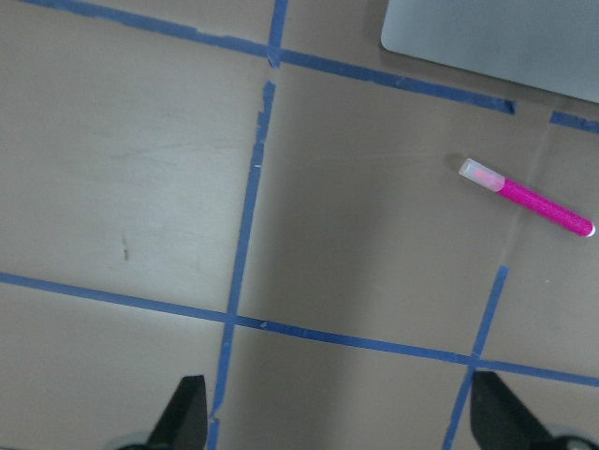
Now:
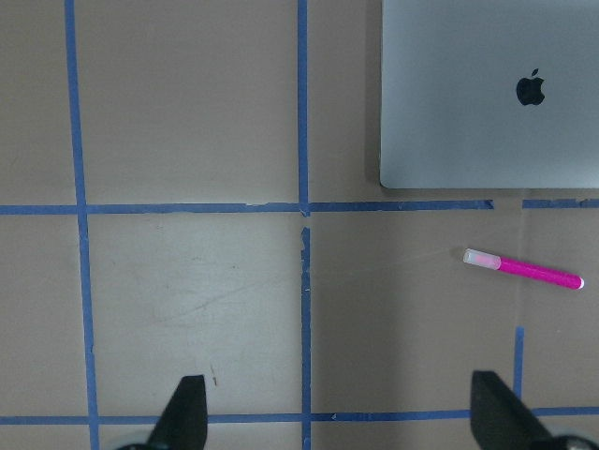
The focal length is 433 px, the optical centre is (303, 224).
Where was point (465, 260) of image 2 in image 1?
[462, 172]
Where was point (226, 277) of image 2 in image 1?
[156, 127]
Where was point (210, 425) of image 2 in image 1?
[111, 304]
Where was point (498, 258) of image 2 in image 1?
[502, 178]
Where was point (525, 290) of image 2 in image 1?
[523, 224]
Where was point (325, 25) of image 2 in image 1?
out of view
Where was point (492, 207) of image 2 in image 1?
[513, 112]
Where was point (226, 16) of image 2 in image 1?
out of view
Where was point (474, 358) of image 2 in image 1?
[442, 292]
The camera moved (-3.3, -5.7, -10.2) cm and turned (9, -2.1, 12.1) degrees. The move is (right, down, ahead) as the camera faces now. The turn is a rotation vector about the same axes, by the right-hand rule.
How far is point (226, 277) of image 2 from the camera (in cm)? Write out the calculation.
In image 1: (156, 127)
Lens distortion: small
Without the rotation = (156, 127) rotated by (-9, 2.1, -12.1) degrees = (166, 227)
Shift in x = 166 - 226 = -60 px
Pixels from centre = 166 - 303 = -137 px
Depth = (focal length × move right - pixels from centre × move ahead) / shift = (433 × (-3.3) - (-137) × (-10.2)) / (-60) = (-1428.9 - 1397.4) / (-60) = -2826.3 / (-60) = 47.1 cm
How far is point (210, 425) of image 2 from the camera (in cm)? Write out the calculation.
In image 1: (111, 304)
Lens distortion: small
Without the rotation = (111, 304) rotated by (-9, 2.1, -12.1) degrees = (150, 414)
Shift in x = 150 - 210 = -60 px
Pixels from centre = 150 - 303 = -153 px
Depth = (focal length × move right - pixels from centre × move ahead) / shift = (433 × (-3.3) - (-153) × (-10.2)) / (-60) = (-1428.9 - 1560.6) / (-60) = -2989.5 / (-60) = 49.8 cm
